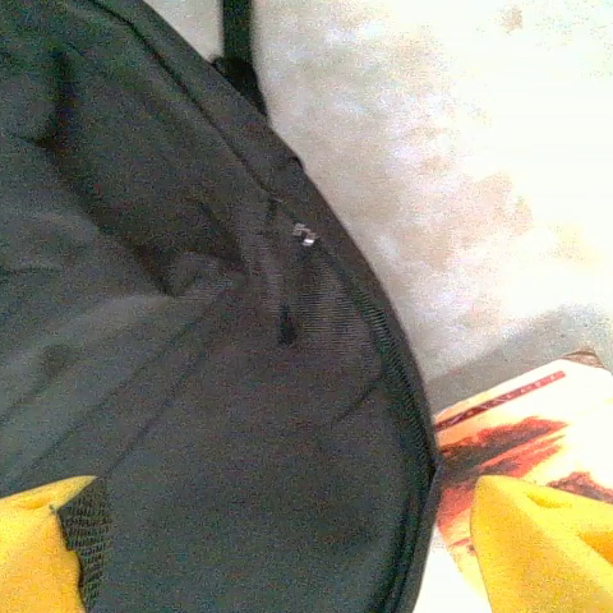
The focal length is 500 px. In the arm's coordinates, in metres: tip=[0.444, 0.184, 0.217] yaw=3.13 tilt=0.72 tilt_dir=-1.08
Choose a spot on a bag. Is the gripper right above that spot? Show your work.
Bag: at (134, 319)
Where the gripper would land: (402, 446)
Offset right in the image ≈ -0.118 m
Offset up in the image ≈ 0.055 m
Image right, in the arm's axes = (cos(yaw), sin(yaw)) = (cos(3.13), sin(3.13)) = (-1.000, 0.012)
Image up, in the arm's axes = (-sin(yaw), cos(yaw)) = (-0.012, -1.000)
Move = offset right · image right + offset up · image up = -0.118 · (-1.000, 0.012) + 0.055 · (-0.012, -1.000) = (0.117, -0.056) m
New position = tip + move = (0.444, 0.184) + (0.117, -0.056) = (0.561, 0.128) m
Length of the move = √(0.117² + (-0.056)²) = 0.130 m
Lined up (within 0.02 m)? 0.130 ≥ 0.02, so no
